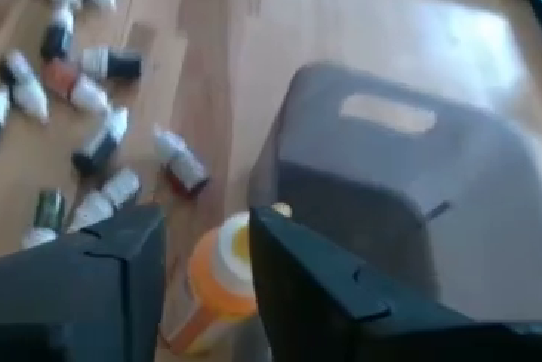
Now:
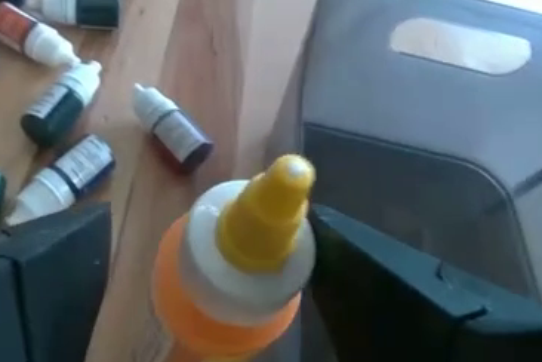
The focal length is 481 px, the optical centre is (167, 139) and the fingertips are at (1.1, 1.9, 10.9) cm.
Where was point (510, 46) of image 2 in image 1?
[422, 115]
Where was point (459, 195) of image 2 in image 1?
[390, 215]
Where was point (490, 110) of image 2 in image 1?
[410, 158]
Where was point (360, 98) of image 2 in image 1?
[320, 145]
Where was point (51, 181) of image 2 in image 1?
[97, 201]
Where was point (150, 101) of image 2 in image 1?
[166, 144]
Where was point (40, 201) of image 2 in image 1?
[90, 214]
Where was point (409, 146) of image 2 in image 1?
[355, 180]
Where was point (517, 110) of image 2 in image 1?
[429, 159]
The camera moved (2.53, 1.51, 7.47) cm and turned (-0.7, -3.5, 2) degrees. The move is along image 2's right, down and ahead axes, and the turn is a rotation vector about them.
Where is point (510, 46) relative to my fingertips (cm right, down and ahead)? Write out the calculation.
Match in image 1: (422, 115)
Lens distortion: small
Without the rotation = (422, 115) rotated by (0.7, 3.5, -2) degrees = (460, 98)
Disparity in y = 98 − 46 = 52 px
Pixels from centre = 98 − 139 = -41 px
Depth = (focal length × move down − pixels from centre × move ahead) ÷ disparity = (481 × 1.51 − (-41) × 7.47) ÷ 52 = (726.31 − (-306.27)) ÷ 52 = 1032.58 ÷ 52 = 19.9 cm
Right of the camera ≈ 14.4 cm
Down from the camera ≈ -3.9 cm
From the fingertips = (right, down, depth) − fingertips = (14.4, -3.9, 19.9) − (1.1, 1.9, 10.9) = (13.3, -5.8, 9.0) cm
Between the fingers? no
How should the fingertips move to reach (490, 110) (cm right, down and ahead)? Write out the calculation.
Match in image 1: (410, 158)
Lens distortion: small
Without the rotation = (410, 158) rotated by (0.7, 3.5, -2) degrees = (448, 143)
Disparity in x = 448 − 490 = -42 px
Pixels from centre = 448 − 167 = 281 px
Depth = (focal length × move right − pixels from centre × move ahead) ÷ disparity = (481 × 2.53 − 281 × 7.47) ÷ (-42) = (1216.93 − 2099.07) ÷ (-42) = -882.14 ÷ (-42) = 21.0 cm
Right of the camera ≈ 14.3 cm
Down from the camera ≈ -1.3 cm
From the fingertips = (right, down, depth) − fingertips = (14.3, -1.3, 21.0) − (1.1, 1.9, 10.9) = (13.2, -3.2, 10.1) cm
Between the fingers? no
